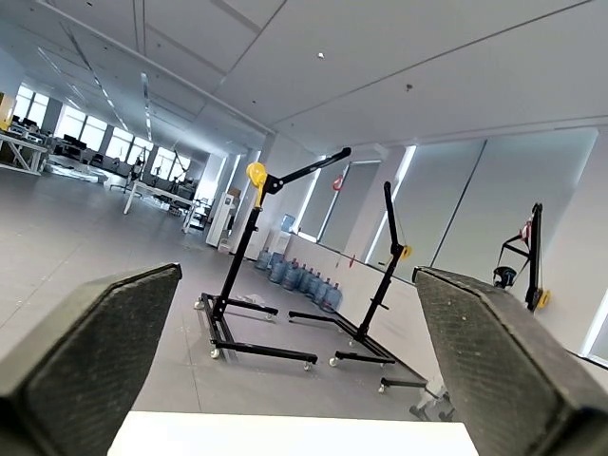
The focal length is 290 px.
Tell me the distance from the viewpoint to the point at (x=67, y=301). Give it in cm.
Somewhere near 6.6 cm.
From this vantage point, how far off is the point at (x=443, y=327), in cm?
It's roughly 8.2 cm from the lens.
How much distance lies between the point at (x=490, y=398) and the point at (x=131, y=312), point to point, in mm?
roughly 87 mm
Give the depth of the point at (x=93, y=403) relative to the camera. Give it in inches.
It's roughly 2.4 in from the lens.
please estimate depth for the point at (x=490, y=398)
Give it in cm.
Approximately 6.5 cm.
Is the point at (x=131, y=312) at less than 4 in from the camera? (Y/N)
Y
